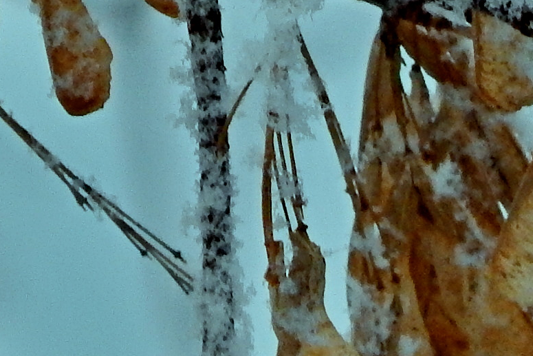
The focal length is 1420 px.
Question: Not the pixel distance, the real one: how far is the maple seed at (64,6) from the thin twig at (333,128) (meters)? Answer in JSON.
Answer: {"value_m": 0.038}

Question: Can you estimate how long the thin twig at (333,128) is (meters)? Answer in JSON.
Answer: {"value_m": 0.025}

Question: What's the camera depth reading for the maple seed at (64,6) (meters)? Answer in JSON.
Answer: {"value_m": 0.183}

